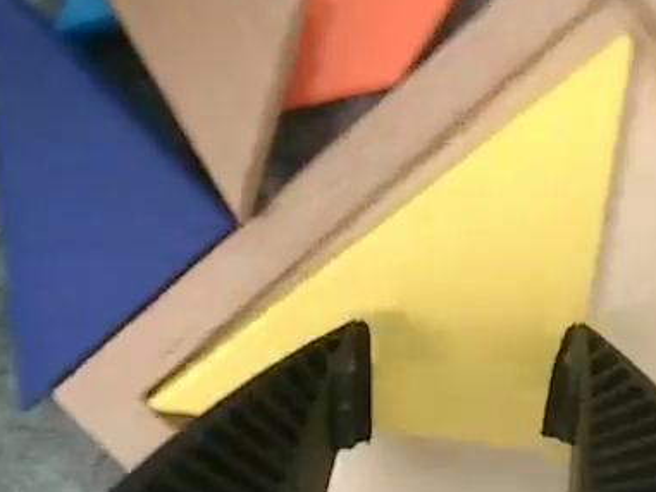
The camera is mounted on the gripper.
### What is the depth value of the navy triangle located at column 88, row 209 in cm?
From the viewpoint of this photo, the navy triangle located at column 88, row 209 is 13.1 centimeters away.

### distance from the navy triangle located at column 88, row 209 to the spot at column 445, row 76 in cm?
The vector from the navy triangle located at column 88, row 209 to the spot at column 445, row 76 has a length of 6.2 centimeters.

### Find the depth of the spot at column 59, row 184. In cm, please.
The spot at column 59, row 184 lies at roughly 12.9 centimeters from the camera.

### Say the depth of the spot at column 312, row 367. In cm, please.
Relative to the camera, the spot at column 312, row 367 sits at a depth of 11.6 centimeters.

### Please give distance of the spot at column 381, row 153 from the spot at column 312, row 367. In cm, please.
In the real scene, the spot at column 381, row 153 and the spot at column 312, row 367 are separated by 3.8 centimeters, point to point.

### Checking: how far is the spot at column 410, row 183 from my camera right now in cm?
In camera coordinates, the spot at column 410, row 183 has a depth of 13.2 centimeters.

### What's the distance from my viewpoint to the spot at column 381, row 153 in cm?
The photo places the spot at column 381, row 153 at a depth of 13.0 centimeters.

